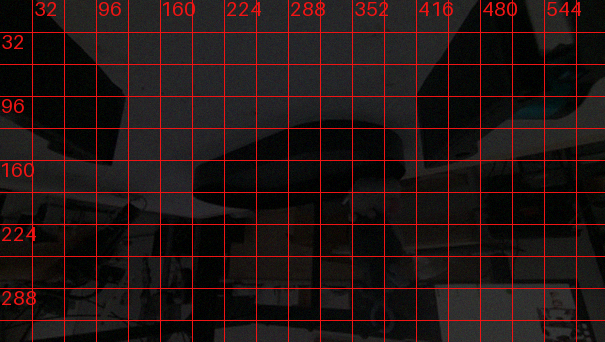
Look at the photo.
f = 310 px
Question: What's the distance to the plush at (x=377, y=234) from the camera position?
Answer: 313 millimetres or so.

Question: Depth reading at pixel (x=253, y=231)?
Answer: The camera is 3504 millimetres from pixel (x=253, y=231).

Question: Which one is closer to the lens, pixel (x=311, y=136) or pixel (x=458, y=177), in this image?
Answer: Pixel (x=311, y=136) is nearer the lens.

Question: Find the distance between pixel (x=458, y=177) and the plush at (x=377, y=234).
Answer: Somewhere around 2269 millimetres.

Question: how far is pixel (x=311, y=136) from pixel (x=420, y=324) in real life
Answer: They're about 1760 millimetres apart.

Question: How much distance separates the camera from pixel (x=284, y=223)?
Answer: Approximately 3296 millimetres.

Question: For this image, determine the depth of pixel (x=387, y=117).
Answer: 268 millimetres, roughly.

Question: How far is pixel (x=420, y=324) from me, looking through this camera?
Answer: About 1674 millimetres from the camera.

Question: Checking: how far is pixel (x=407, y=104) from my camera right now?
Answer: Close to 247 millimetres.

